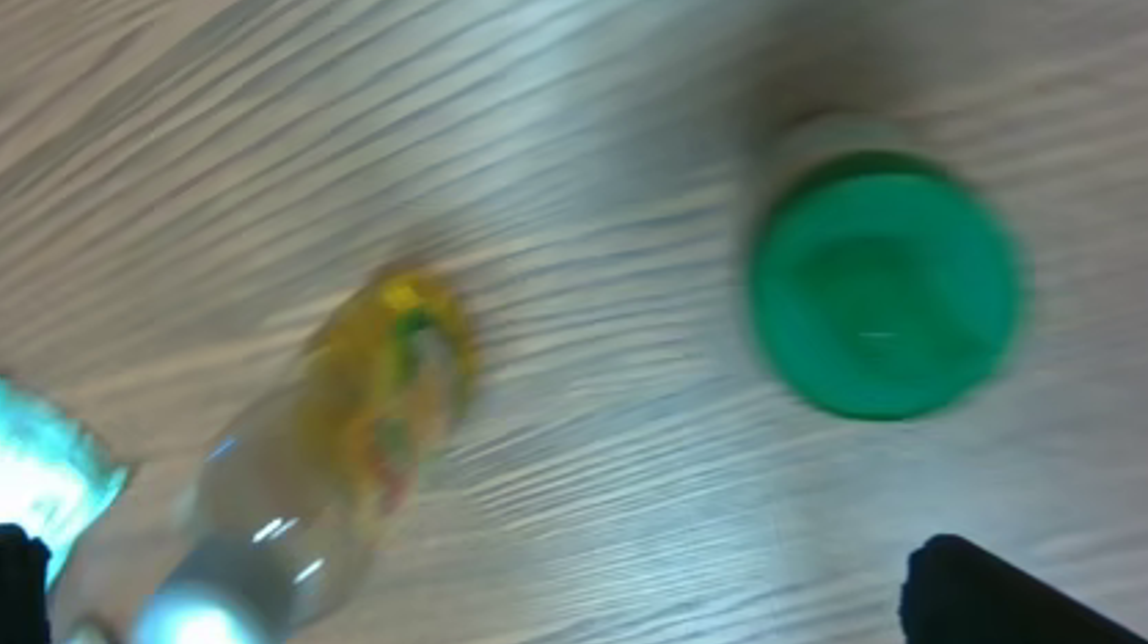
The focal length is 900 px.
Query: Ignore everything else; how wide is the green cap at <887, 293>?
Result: approx. 6.5 cm
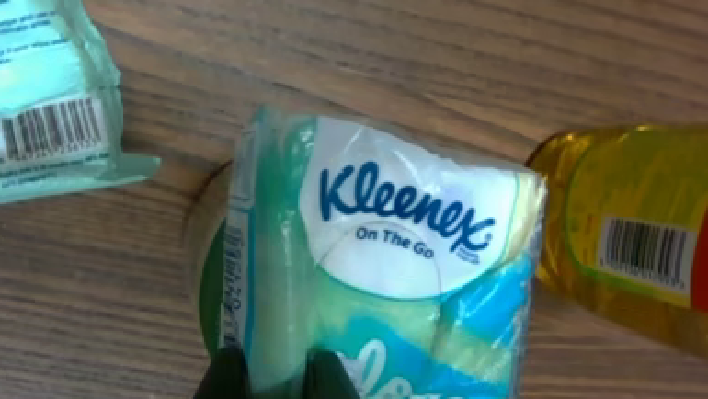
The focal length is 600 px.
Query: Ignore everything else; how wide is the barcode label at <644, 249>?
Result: approx. 1.6 cm
